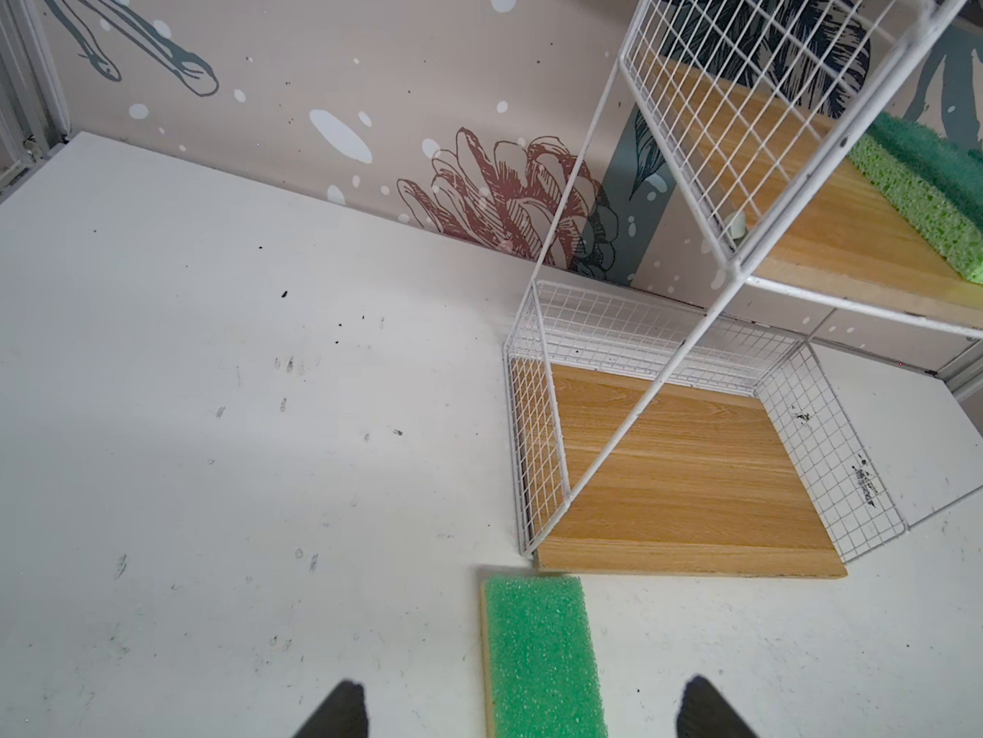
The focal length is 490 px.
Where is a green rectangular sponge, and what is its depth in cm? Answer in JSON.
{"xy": [548, 736], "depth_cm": 27.2}
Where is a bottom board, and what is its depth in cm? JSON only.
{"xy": [697, 502], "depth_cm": 41.6}
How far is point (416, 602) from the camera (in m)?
0.31
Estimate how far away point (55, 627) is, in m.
0.25
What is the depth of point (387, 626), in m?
0.30
